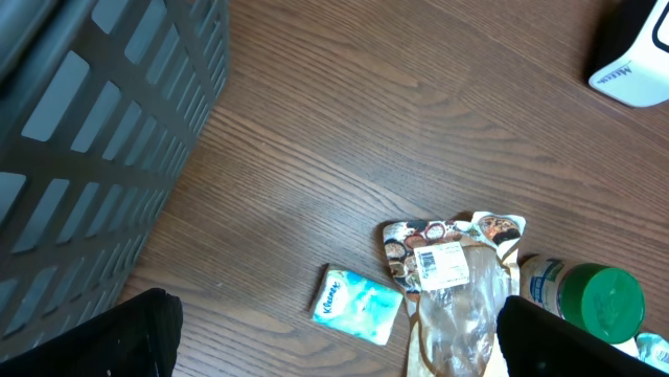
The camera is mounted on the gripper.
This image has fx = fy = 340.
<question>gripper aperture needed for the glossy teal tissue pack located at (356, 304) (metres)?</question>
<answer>~0.051 m</answer>
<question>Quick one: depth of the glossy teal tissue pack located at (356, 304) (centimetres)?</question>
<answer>~31.0 cm</answer>
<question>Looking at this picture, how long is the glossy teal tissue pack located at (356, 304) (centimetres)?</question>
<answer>~7.4 cm</answer>
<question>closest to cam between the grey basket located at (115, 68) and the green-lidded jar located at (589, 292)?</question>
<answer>the grey basket</answer>
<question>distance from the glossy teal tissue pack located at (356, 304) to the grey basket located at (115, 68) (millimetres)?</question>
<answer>~259 mm</answer>
